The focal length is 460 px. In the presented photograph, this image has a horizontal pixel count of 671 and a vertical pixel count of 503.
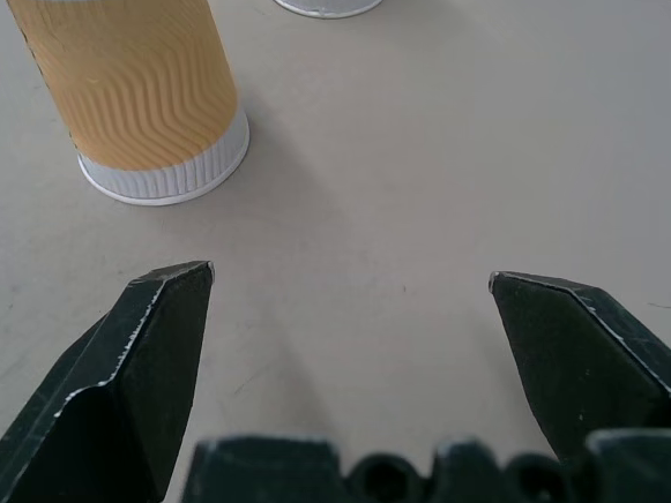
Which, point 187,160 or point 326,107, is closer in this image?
point 187,160

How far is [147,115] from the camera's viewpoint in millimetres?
150

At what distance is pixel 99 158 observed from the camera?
166 millimetres

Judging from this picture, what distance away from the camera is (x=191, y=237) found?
17.3cm

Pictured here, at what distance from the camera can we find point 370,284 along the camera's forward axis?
0.551 ft

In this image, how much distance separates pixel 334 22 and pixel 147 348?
0.23 metres

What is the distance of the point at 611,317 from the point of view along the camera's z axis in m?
0.07

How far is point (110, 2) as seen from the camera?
12.0cm

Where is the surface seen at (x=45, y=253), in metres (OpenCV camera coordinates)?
(-0.106, 0.001, 0.164)

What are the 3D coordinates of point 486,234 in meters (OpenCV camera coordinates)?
(0.059, -0.007, 0.183)

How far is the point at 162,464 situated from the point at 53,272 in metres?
0.12

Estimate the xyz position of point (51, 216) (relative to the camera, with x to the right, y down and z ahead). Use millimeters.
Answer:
(-109, -14, 172)

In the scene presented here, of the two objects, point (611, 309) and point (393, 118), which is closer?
point (611, 309)

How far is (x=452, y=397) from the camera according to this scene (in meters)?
0.14

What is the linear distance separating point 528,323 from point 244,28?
21.7cm

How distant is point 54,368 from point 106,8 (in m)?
0.10

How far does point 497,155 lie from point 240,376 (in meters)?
0.14

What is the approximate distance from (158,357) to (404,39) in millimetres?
228

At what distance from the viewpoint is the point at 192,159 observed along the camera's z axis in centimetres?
17.3

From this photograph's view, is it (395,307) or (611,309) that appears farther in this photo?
(395,307)

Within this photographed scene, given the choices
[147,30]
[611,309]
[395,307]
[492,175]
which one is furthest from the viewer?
[492,175]

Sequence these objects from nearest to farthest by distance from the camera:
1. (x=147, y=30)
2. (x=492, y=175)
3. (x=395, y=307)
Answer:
(x=147, y=30) < (x=395, y=307) < (x=492, y=175)

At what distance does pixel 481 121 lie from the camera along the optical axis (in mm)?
216
